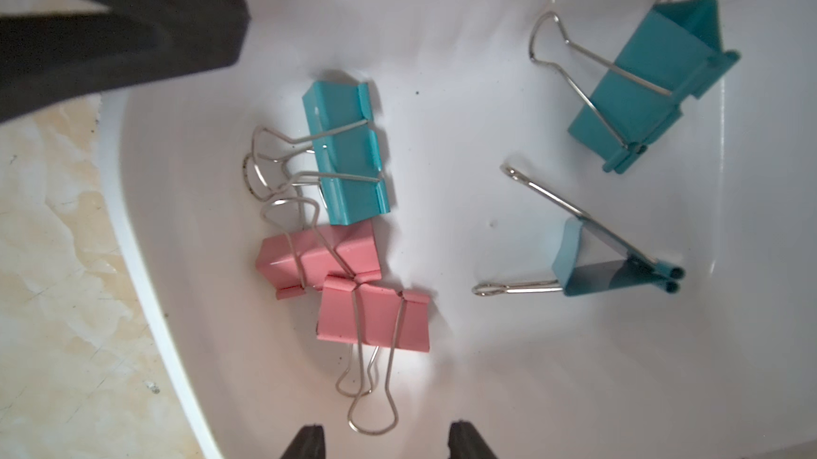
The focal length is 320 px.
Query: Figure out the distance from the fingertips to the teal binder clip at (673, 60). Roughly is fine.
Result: It's 14 cm.
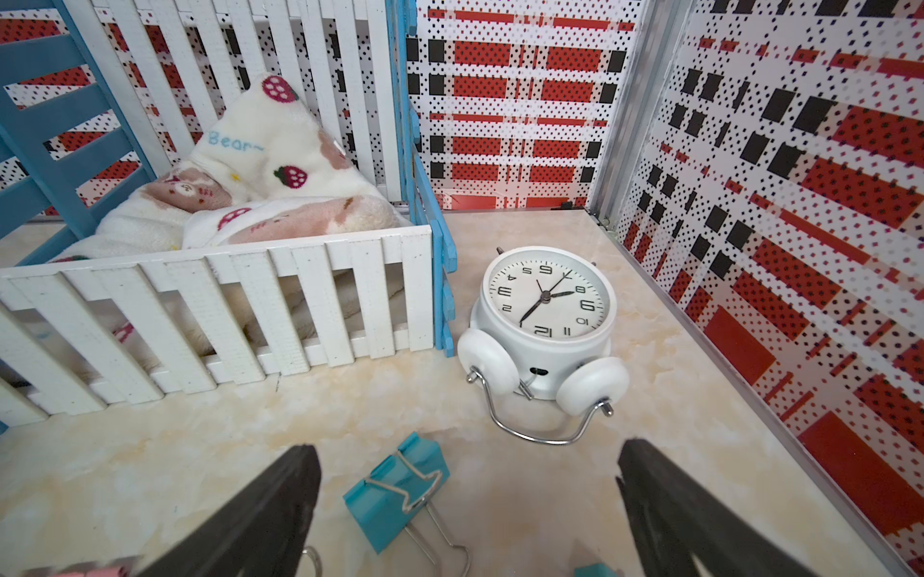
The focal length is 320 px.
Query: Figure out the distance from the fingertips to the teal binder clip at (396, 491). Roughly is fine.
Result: It's 9 cm.
